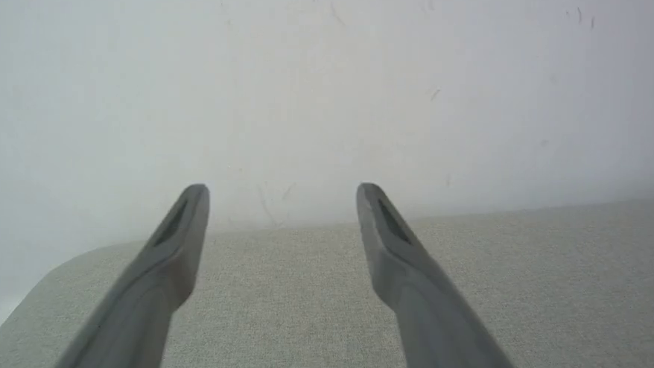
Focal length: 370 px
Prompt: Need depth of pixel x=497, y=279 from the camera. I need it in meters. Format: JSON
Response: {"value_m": 0.344}

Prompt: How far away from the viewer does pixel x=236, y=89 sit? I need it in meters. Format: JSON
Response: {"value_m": 0.421}

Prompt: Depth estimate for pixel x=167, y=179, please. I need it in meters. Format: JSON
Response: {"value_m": 0.479}

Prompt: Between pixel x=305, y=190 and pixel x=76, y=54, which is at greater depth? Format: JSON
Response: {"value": "pixel x=305, y=190"}

